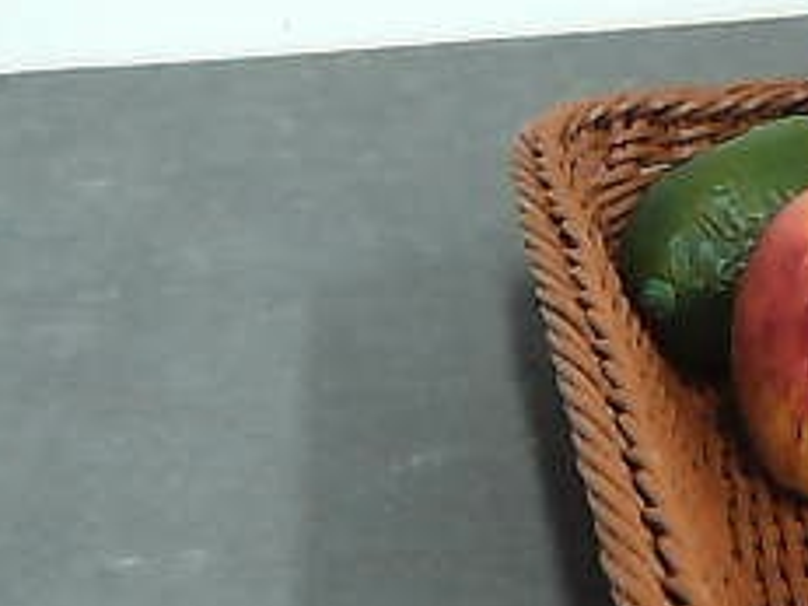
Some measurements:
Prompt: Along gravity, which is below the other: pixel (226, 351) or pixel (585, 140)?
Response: Pixel (226, 351).

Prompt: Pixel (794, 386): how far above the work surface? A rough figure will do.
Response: 2in.

